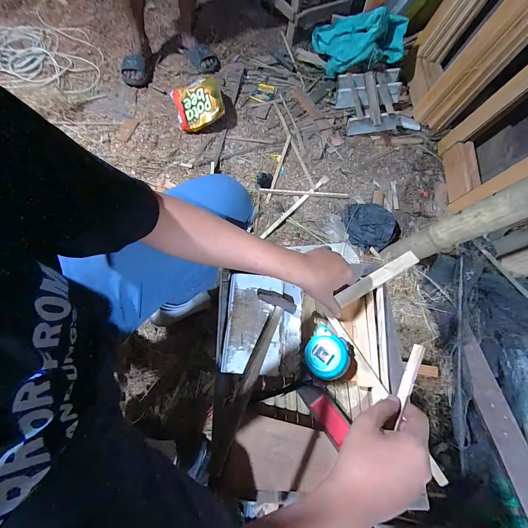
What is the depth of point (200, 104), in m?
1.12
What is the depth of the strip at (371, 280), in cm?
53.4
